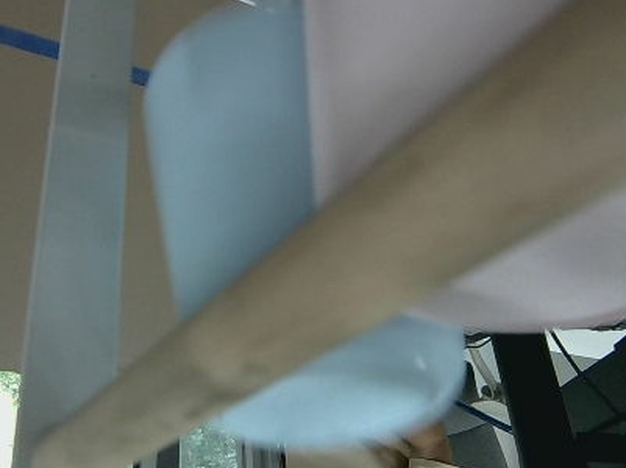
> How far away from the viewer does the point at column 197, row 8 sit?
Its depth is about 26.1 centimeters.
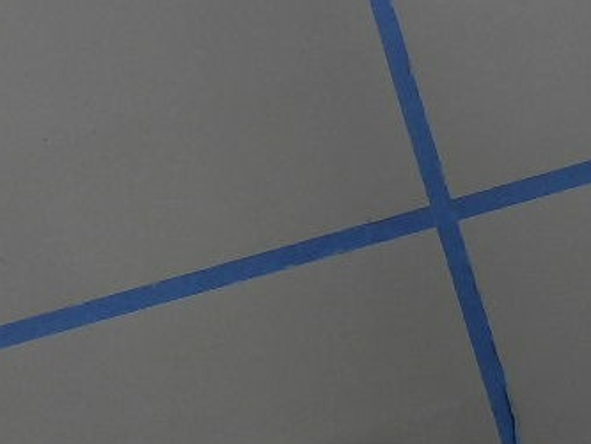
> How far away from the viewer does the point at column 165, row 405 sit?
Its depth is about 36.0 centimeters.
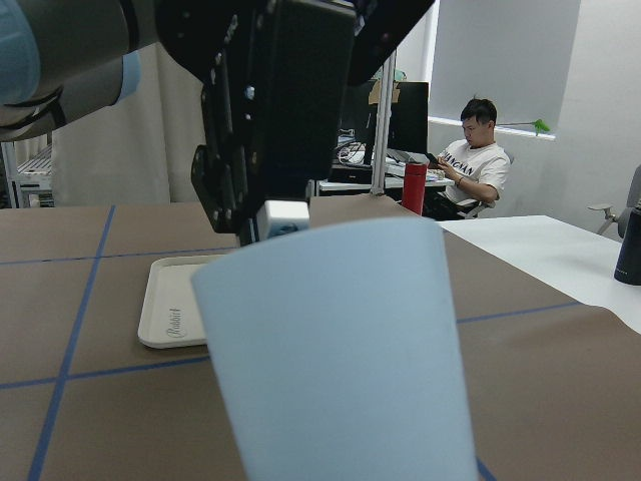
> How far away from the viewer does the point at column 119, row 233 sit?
Its depth is about 104.1 centimeters.
